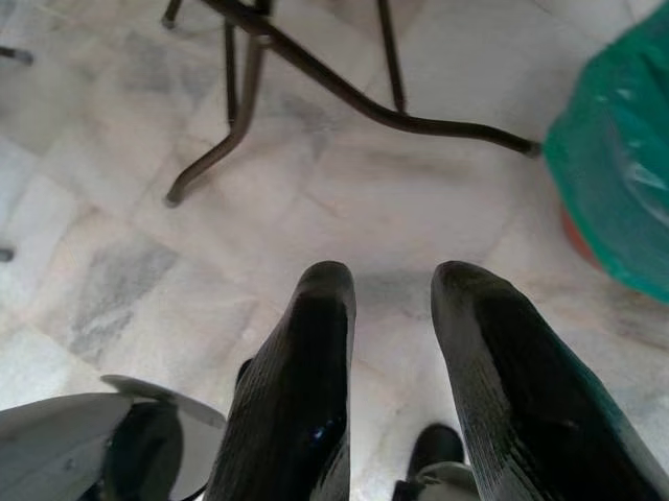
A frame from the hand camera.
range to the pale veined floor tiles @ (125, 208) ... 31.9 in.
dist the spot at (159, 79) to the pale veined floor tiles @ (125, 208) ... 11.1 in.
camera proximity the spot at (169, 111) vs the spot at (416, 259) ... The spot at (416, 259).
distance the spot at (169, 111) to the spot at (416, 259) ... 22.7 in.
line length the spot at (9, 115) to the spot at (160, 433) ... 37.9 in.
nearest to cam (the spot at (159, 79)|the spot at (160, 433)) ... The spot at (160, 433).
distance between the spot at (561, 270) and the spot at (189, 68) ... 31.0 in.
camera depth of the spot at (9, 115) ... 36.5 in.
